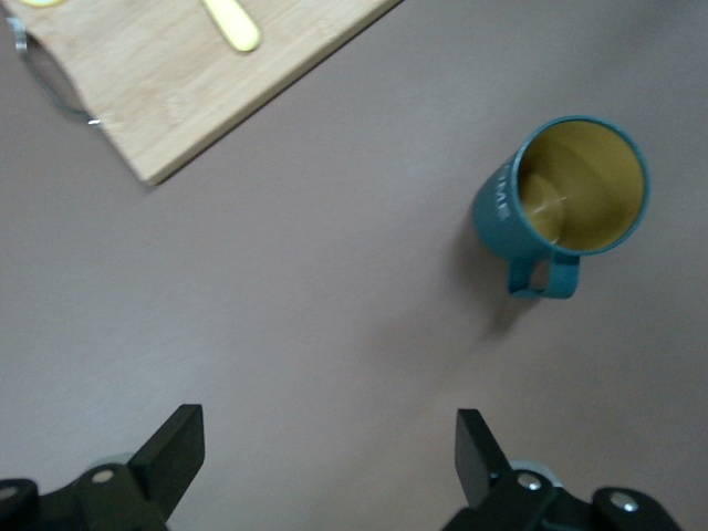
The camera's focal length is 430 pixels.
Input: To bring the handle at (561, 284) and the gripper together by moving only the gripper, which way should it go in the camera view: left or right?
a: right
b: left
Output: a: right
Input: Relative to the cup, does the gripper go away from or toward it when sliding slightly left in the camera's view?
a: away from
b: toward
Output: a: away from
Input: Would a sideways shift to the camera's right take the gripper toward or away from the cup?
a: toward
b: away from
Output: a: toward
